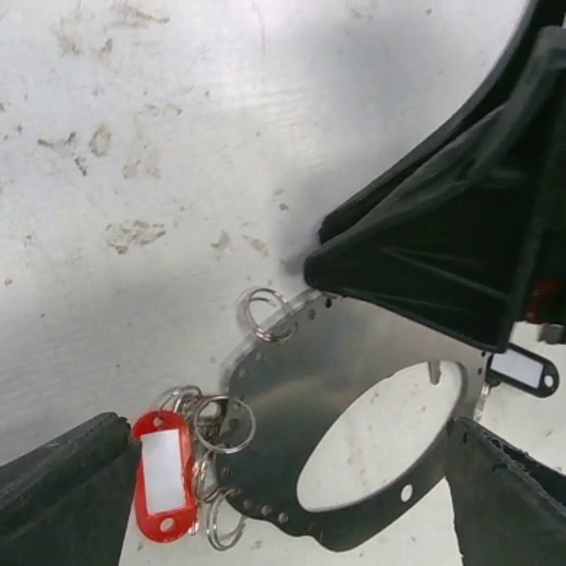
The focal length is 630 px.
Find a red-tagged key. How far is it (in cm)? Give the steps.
Location: (164, 503)
Endpoints: (162, 411), (167, 541)
Apparent span = sqrt((167 - 162)^2 + (541 - 411)^2) = 130 px
Real span ≈ 4.8 cm
Distance from the camera = focal length * real span / apparent span = 630 * 4.8 / 130 = 23.3 cm
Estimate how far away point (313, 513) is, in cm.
27.3
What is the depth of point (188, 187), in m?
0.231
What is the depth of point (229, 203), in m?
0.241
